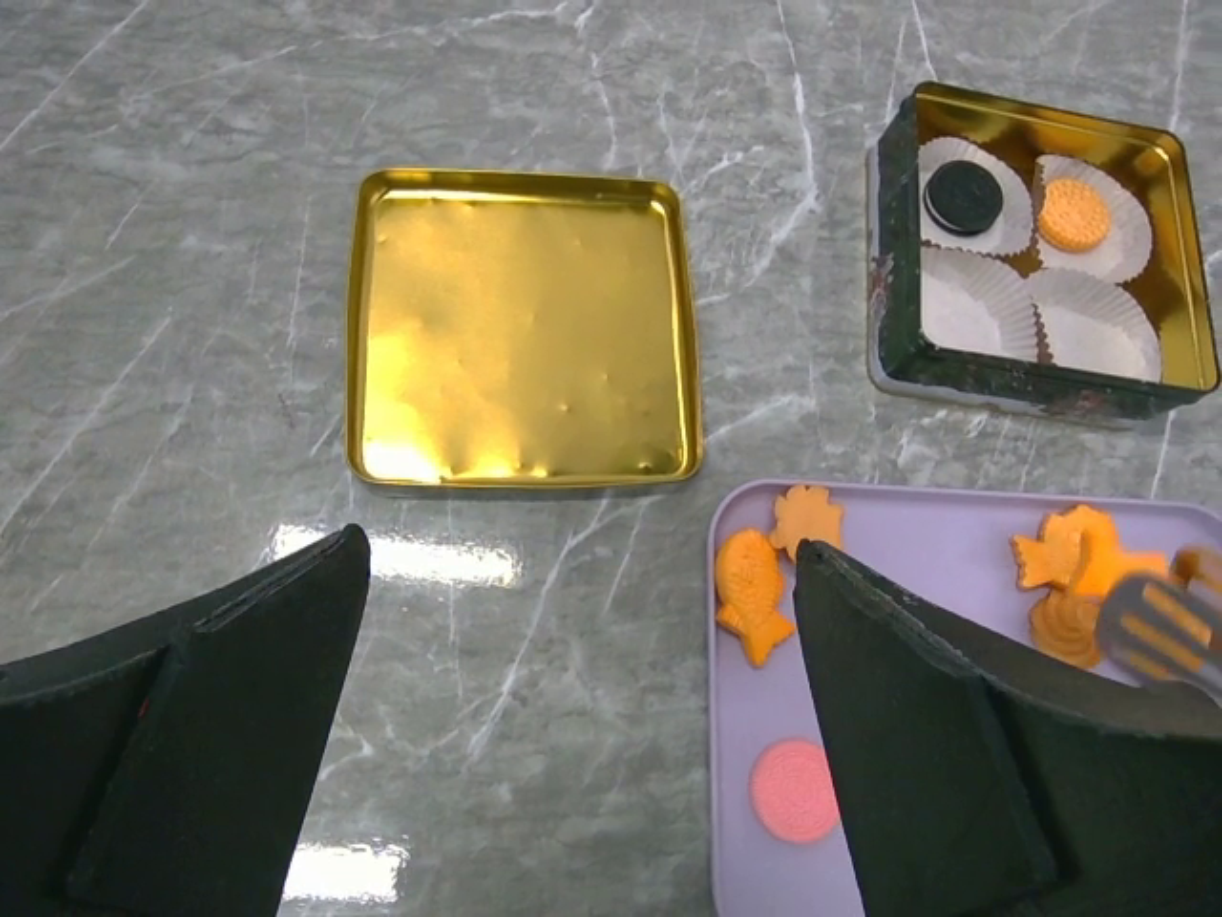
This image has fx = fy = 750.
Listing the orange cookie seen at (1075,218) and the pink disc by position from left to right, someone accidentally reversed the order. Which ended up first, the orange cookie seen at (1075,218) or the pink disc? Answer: the orange cookie
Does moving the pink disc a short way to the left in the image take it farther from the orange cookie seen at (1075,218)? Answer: yes
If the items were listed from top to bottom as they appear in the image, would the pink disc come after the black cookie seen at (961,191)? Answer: yes
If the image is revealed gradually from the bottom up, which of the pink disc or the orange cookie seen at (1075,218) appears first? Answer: the pink disc
